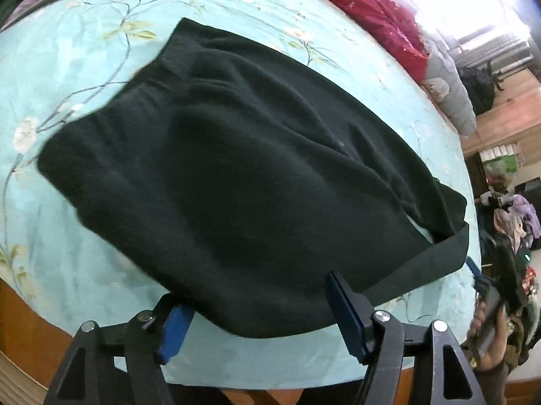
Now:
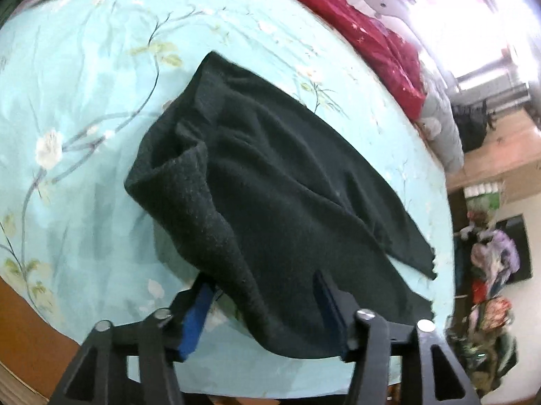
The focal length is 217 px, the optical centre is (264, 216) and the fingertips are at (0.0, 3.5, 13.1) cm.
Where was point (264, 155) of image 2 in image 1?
[248, 101]
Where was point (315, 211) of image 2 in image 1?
[315, 161]
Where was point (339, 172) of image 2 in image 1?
[342, 123]
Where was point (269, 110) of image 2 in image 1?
[252, 62]
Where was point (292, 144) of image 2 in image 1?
[282, 92]
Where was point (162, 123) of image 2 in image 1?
[128, 86]
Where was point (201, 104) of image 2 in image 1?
[169, 62]
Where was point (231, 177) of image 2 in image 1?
[208, 121]
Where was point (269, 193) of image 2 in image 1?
[256, 138]
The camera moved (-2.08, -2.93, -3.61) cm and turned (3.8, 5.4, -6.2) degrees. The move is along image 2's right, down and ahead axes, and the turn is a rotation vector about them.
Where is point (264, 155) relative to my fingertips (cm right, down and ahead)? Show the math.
In image 1: (248, 101)
Lens distortion: too large to triangulate
Depth ≈ 20.0 cm
Right of the camera ≈ 0.0 cm
Down from the camera ≈ -5.8 cm
From the fingertips = (right, down, depth) − fingertips = (0.0, -5.8, 20.0) − (0.0, 3.5, 13.1) = (0.0, -9.3, 6.9) cm
Between the fingers? no
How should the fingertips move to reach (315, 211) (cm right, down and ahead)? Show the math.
In image 1: (315, 161)
Lens distortion: too large to triangulate
Depth ≈ 23.3 cm
Right of the camera = (x − centre x) × depth / focal length = (315 − 264) × 23.3 / 217 = 5.5 cm
Down from the camera = (y − centre y) × depth / focal length = (211 − 216) × 23.3 / 217 = -0.5 cm
From the fingertips = (right, down, depth) − fingertips = (5.5, -0.5, 23.3) − (0.0, 3.5, 13.1) = (5.5, -4.0, 10.2) cm
Between the fingers? no
